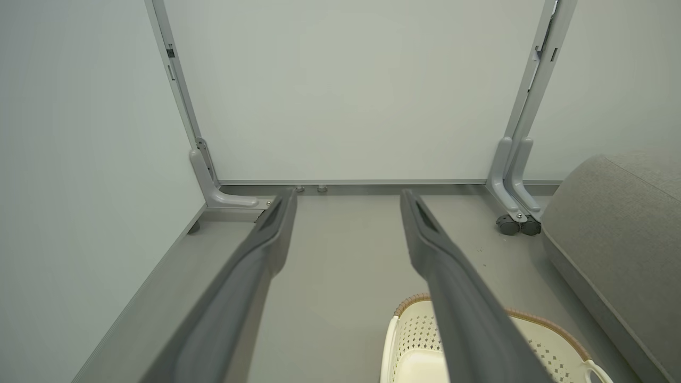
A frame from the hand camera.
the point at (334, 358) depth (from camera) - 51.2 cm
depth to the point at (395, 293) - 62.9 cm
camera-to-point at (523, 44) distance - 67.5 cm
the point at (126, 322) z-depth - 56.9 cm
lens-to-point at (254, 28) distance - 65.2 cm
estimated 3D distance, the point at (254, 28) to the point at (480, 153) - 76.4 cm
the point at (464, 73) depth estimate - 71.5 cm
